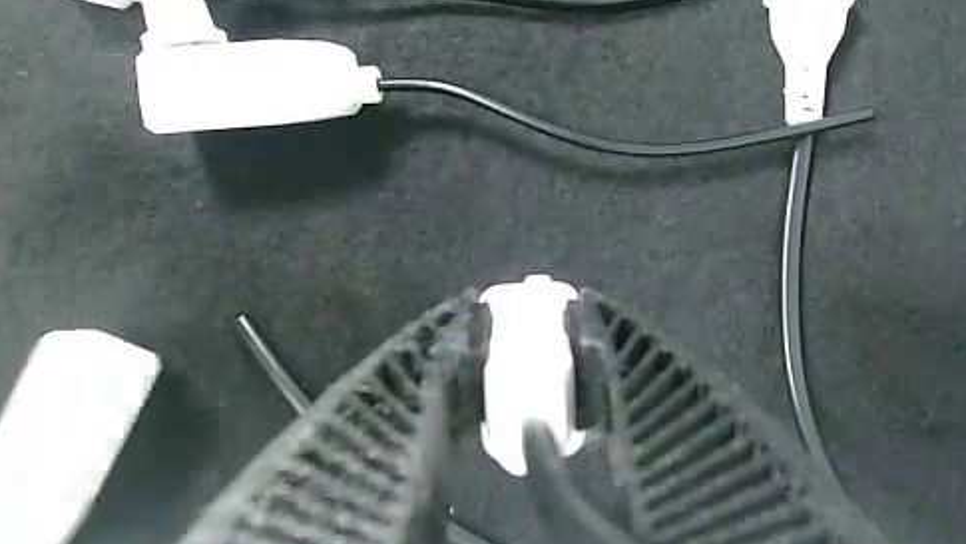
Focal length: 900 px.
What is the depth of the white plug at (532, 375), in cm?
12.9
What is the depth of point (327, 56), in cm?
22.6
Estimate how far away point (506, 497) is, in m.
0.219
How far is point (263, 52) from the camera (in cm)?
22.4
